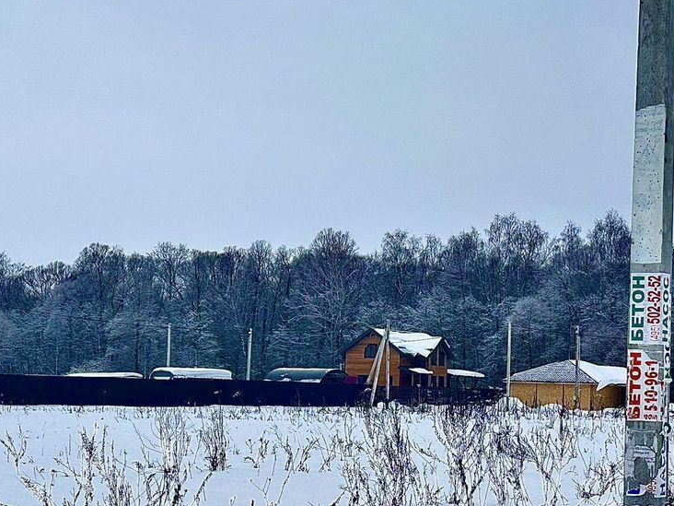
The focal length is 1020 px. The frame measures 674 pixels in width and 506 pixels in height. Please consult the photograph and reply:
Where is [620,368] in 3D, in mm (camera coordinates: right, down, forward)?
(16197, 6586, 58070)

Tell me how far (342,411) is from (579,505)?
25592 millimetres

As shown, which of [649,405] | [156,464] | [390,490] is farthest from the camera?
[156,464]

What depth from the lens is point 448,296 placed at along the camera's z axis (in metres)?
71.7

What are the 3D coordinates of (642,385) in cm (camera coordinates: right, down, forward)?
(105, 45, 348)

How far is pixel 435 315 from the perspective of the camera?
68824mm

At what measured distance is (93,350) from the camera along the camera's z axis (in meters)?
76.6

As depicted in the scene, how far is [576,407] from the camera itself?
1488 inches

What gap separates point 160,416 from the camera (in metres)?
13.5

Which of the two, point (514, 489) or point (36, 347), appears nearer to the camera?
point (514, 489)

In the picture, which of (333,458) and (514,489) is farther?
(333,458)

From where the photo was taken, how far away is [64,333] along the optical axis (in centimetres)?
7646

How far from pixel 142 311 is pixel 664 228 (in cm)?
7360

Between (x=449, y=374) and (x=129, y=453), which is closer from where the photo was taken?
(x=129, y=453)

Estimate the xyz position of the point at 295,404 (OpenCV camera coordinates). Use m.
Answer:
(-1.71, 6.16, 41.60)

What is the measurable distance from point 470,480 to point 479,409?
29.7 feet

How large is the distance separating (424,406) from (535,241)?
156 feet

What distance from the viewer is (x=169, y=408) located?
31.5 m

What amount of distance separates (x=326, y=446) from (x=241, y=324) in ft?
210

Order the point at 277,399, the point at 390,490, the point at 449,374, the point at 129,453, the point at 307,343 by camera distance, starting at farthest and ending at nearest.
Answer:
1. the point at 307,343
2. the point at 449,374
3. the point at 277,399
4. the point at 129,453
5. the point at 390,490

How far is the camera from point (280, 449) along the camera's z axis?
47.7 ft

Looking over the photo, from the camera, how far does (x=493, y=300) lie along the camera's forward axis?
74.0 m

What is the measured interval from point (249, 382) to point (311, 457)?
27.5m
